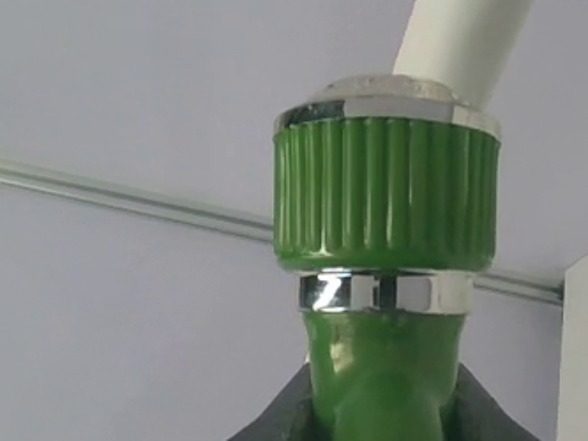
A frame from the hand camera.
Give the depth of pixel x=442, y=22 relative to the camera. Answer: about 155 millimeters
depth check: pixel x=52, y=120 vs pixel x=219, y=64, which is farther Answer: pixel x=52, y=120
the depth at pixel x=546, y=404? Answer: about 937 millimeters
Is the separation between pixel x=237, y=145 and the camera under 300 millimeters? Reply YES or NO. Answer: NO
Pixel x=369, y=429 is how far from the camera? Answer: about 104 millimeters
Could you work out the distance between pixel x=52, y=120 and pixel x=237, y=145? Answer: about 218 millimeters
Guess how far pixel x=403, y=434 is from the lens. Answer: about 103 millimeters
